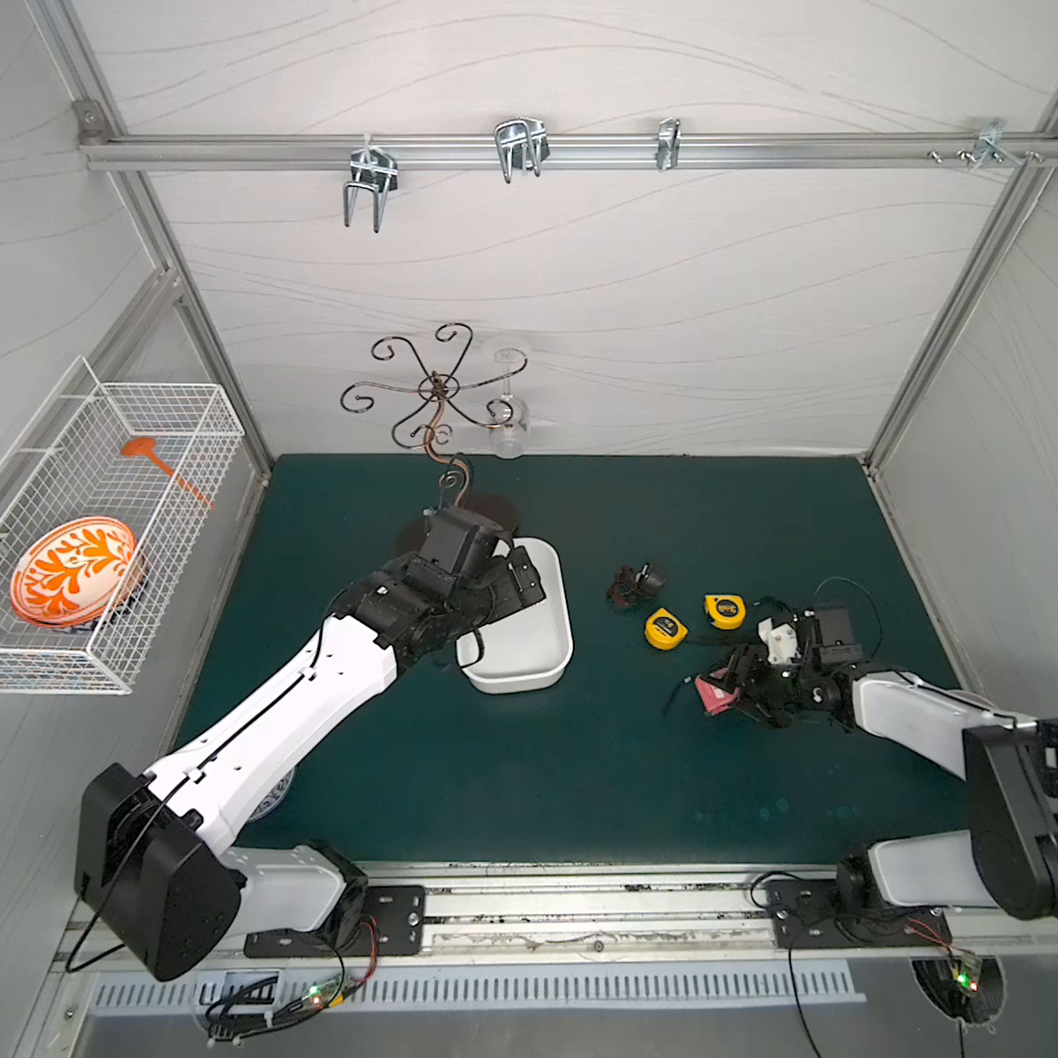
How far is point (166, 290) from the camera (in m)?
0.91
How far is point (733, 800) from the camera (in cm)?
83.9
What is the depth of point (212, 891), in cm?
40.7
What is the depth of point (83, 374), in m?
0.76
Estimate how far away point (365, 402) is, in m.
0.85
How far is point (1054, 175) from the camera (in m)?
0.85
